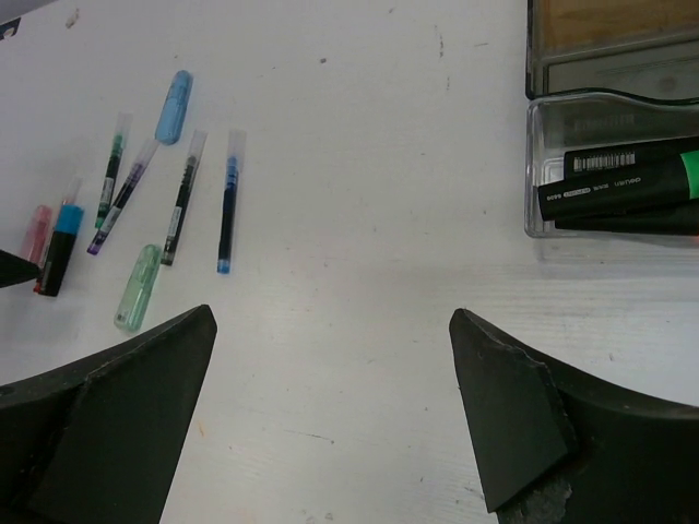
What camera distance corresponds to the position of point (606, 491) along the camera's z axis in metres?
0.06

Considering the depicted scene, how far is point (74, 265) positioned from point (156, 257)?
0.432 feet

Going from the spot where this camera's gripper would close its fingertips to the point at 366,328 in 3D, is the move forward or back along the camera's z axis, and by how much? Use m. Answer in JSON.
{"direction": "forward", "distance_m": 0.165}

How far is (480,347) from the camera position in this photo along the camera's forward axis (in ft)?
0.39

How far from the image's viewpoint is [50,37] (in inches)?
25.06

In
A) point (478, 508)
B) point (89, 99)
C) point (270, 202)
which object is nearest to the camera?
point (478, 508)

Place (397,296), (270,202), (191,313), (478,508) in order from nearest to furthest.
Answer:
(191,313)
(478,508)
(397,296)
(270,202)

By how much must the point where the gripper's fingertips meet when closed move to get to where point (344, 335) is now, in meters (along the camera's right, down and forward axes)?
(0.002, 0.034, 0.171)

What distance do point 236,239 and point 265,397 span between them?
0.467 feet

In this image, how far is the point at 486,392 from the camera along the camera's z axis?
11.3 centimetres

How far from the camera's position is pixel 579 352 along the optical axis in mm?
254

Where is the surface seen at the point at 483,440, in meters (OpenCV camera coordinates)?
(0.036, 0.046, 0.115)

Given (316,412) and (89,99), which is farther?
(89,99)

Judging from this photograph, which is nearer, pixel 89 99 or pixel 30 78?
pixel 89 99

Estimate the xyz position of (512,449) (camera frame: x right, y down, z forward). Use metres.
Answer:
(0.036, 0.040, 0.094)

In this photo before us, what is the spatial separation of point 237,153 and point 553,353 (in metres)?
0.32

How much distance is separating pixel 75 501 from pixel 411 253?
0.26 m

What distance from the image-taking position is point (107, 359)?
0.09 m

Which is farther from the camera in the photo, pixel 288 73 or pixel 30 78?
pixel 30 78

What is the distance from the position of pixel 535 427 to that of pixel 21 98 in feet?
2.65

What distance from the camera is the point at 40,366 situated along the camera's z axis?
458 millimetres

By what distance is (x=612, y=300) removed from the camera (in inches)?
9.98

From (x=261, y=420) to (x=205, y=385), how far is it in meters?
0.06

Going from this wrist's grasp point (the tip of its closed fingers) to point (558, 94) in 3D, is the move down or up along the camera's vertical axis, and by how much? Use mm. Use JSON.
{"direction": "up", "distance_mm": 111}

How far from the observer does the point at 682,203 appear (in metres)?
0.23

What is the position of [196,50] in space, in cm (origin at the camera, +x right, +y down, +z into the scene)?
(-17.4, -24.7, 48.0)

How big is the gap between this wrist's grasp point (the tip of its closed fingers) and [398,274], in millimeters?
171
